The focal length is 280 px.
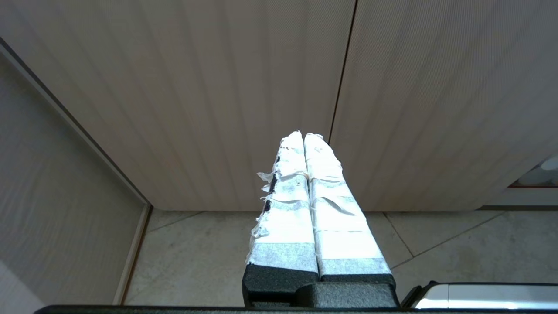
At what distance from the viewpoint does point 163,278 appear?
2.329 feet

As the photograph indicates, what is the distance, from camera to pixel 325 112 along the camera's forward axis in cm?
43.9

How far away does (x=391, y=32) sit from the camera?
1.067ft

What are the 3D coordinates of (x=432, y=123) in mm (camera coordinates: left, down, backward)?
(-247, -60, -457)

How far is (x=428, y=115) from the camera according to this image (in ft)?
1.449

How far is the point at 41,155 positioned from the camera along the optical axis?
0.459 meters

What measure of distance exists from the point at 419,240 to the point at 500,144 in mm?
351

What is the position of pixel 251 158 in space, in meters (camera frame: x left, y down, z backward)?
(0.054, -0.004, -0.549)

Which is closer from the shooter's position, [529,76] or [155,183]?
[529,76]

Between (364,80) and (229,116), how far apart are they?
0.686ft

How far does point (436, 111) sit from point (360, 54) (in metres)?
0.173

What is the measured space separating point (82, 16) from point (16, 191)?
288 mm

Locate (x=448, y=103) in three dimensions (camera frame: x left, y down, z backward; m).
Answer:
(-0.251, -0.086, -0.420)

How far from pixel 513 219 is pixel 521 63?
615 mm

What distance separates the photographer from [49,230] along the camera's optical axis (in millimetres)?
478

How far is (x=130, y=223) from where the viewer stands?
726 mm

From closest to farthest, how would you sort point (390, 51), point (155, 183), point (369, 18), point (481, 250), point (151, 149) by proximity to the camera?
point (369, 18), point (390, 51), point (151, 149), point (155, 183), point (481, 250)

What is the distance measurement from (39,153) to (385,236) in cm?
77.4

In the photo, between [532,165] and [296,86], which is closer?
[296,86]

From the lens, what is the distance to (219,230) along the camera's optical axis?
2.564 ft

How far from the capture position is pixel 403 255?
73.4 cm

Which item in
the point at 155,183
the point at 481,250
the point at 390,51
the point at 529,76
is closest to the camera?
the point at 390,51

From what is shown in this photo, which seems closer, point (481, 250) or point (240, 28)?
point (240, 28)
